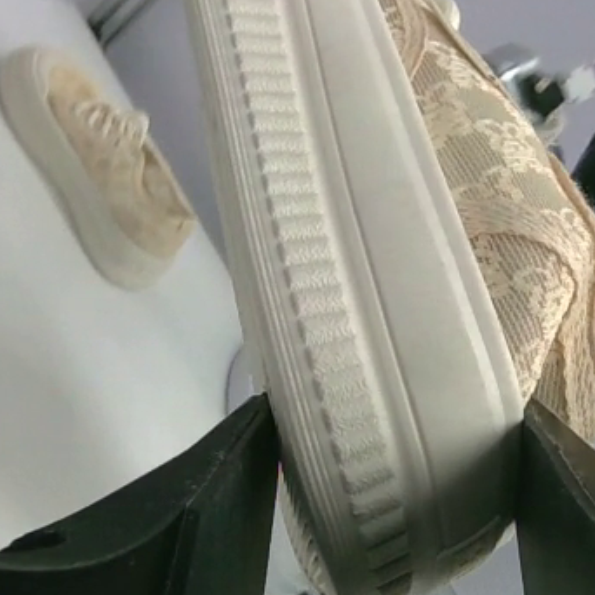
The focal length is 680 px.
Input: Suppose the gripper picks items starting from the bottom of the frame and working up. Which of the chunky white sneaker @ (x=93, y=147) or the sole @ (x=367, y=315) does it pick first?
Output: the sole
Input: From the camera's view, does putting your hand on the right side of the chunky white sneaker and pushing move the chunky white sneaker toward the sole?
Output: no
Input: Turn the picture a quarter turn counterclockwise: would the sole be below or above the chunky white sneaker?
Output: above
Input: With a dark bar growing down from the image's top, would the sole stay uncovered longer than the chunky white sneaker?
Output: yes
